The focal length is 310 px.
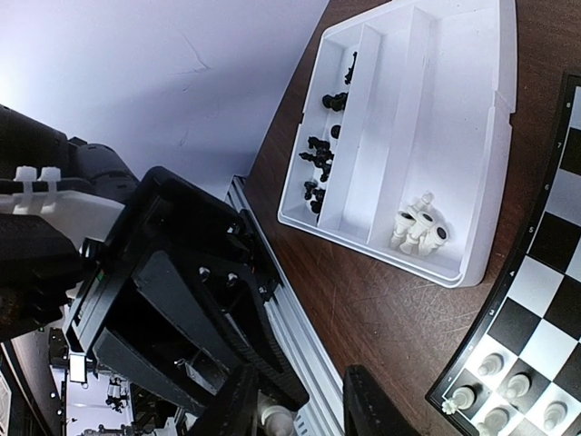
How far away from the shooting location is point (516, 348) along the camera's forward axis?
0.159m

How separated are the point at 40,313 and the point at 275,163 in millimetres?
484

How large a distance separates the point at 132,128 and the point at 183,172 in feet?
0.493

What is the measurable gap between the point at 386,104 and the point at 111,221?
0.306 meters

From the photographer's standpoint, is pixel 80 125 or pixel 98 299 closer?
pixel 98 299

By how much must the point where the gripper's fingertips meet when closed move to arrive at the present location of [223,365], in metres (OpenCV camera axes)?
(-0.027, -0.002, 0.006)

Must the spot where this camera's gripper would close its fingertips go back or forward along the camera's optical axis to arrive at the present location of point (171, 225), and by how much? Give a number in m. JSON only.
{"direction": "forward", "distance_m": 0.039}

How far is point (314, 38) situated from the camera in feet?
1.652

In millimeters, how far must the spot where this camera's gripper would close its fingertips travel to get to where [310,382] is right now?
308

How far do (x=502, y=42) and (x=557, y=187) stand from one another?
0.119 meters

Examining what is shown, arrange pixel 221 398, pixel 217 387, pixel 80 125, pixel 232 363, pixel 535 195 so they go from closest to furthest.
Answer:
1. pixel 221 398
2. pixel 232 363
3. pixel 217 387
4. pixel 535 195
5. pixel 80 125

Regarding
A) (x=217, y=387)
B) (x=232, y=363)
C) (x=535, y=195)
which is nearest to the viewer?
(x=232, y=363)

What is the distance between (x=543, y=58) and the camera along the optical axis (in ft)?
0.571

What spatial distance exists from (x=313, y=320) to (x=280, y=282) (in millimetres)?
98

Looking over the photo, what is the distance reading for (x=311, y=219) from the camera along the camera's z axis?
0.391 metres

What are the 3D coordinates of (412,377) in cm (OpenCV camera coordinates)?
(10.7, 14.8, 24.1)

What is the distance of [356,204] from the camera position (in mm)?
342

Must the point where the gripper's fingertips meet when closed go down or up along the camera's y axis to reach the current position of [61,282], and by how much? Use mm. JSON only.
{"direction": "up", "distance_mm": 34}

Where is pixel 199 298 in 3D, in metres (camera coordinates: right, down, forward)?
(-0.033, 0.029, 0.101)

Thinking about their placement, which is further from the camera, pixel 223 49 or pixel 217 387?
pixel 223 49

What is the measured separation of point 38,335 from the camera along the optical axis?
2.363 metres

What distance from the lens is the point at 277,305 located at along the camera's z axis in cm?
44.9

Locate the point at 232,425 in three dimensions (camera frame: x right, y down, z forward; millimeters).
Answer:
(-15, 52, 63)

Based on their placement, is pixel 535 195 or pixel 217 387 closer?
pixel 217 387

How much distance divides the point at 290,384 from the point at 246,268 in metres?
0.063

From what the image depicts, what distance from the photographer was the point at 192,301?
0.100 m

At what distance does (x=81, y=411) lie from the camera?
7.063 ft
